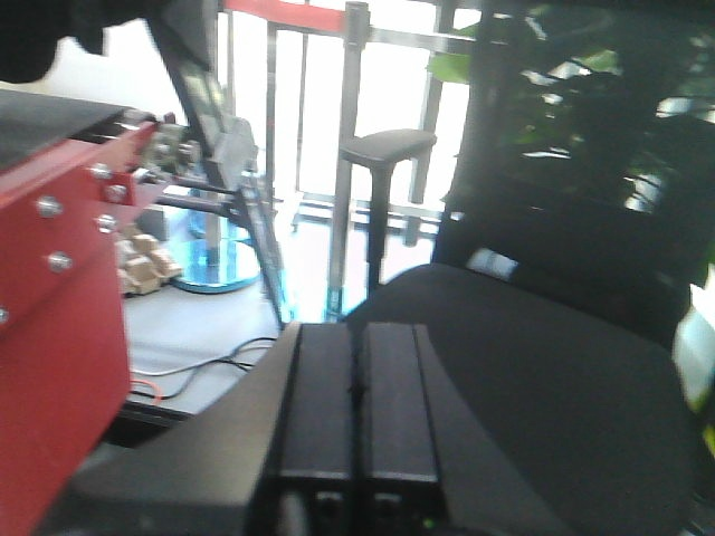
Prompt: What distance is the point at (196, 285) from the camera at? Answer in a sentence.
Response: The point at (196, 285) sits about 1.690 meters away.

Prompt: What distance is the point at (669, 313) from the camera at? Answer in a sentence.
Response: The point at (669, 313) sits about 0.960 meters away.

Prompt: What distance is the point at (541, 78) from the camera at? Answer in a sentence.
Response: The point at (541, 78) sits about 1.003 meters away.

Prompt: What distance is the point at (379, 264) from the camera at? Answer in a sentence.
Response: The point at (379, 264) sits about 0.995 meters away.

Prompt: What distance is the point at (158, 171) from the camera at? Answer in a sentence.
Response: The point at (158, 171) sits about 0.559 meters away.

